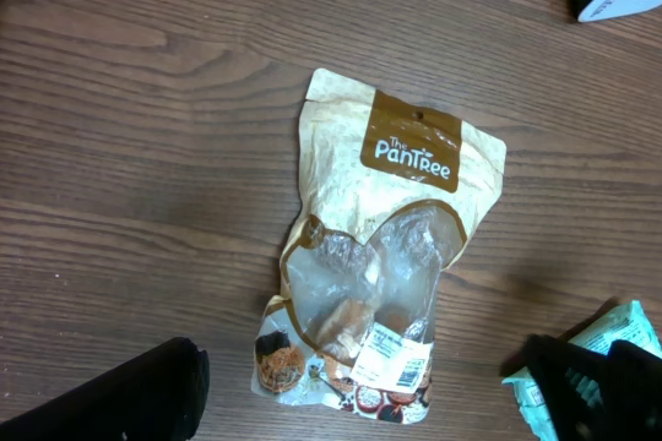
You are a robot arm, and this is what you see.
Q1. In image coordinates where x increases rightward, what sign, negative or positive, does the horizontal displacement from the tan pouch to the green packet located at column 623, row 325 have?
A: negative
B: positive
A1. B

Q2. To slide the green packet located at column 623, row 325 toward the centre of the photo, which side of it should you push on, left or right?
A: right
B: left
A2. A

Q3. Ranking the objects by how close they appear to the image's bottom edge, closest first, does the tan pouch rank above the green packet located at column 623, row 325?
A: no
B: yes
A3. A

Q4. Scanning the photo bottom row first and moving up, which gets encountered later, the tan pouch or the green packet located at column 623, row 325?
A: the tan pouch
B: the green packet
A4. A

